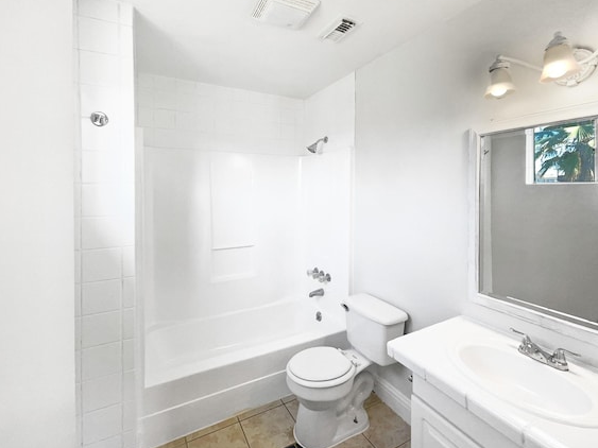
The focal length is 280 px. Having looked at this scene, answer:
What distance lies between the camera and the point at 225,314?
8.32 feet

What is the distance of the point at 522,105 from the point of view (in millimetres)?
1141

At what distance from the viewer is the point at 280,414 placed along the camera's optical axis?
184cm

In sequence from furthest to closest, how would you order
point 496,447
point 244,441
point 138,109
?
point 138,109
point 244,441
point 496,447

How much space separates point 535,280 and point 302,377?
1221mm

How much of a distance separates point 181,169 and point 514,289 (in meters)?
2.34

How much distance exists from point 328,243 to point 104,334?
5.34 feet

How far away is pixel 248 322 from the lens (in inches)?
103

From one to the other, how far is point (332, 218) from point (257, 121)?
1.13 metres

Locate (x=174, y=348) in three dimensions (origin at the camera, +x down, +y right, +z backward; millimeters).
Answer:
(994, -984, -2301)

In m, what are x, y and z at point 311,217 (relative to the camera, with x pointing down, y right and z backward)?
(-0.07, 0.13, -2.69)

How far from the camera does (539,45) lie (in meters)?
1.08

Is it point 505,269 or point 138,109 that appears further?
point 138,109

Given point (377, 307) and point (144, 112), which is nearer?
point (377, 307)

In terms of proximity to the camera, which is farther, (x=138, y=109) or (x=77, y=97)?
(x=138, y=109)

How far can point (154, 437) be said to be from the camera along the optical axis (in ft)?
5.37

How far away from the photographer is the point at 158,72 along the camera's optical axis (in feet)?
7.08

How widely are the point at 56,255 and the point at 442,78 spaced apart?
1.76m

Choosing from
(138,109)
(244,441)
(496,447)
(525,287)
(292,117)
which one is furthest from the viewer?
(292,117)

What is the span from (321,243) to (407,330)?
42.4 inches

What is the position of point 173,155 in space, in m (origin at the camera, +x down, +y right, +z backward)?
(-0.55, -1.00, -2.30)

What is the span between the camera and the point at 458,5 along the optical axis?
4.31 ft

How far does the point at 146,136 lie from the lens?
2.19 metres
